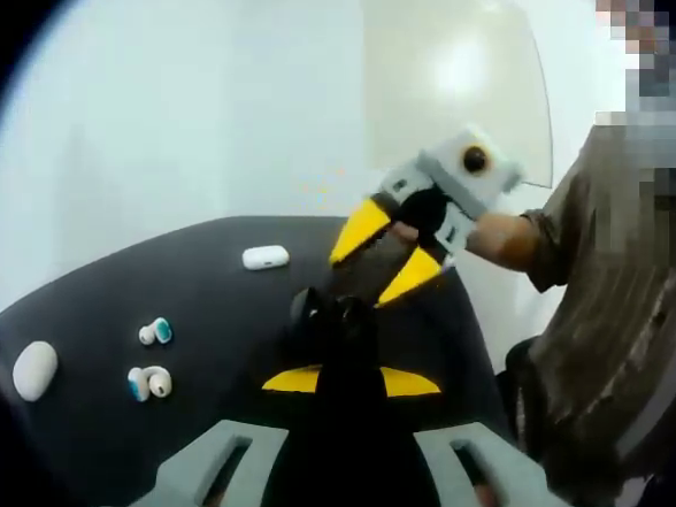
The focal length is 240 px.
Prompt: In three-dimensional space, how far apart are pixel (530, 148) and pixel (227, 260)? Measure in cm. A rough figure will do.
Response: The 3D distance between pixel (530, 148) and pixel (227, 260) comes to 82 cm.

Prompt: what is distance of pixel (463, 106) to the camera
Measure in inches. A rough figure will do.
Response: The distance from the camera to pixel (463, 106) is 21 in.

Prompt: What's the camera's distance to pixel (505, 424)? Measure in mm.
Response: Seen from the camera, pixel (505, 424) lies at a depth of 75 mm.

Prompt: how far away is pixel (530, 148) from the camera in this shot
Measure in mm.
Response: The camera sees pixel (530, 148) at a depth of 504 mm.

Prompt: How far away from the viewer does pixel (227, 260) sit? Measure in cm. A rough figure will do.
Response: Measured from the camera, pixel (227, 260) is 33 cm away.

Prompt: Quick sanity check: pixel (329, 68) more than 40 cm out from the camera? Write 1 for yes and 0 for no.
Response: 1

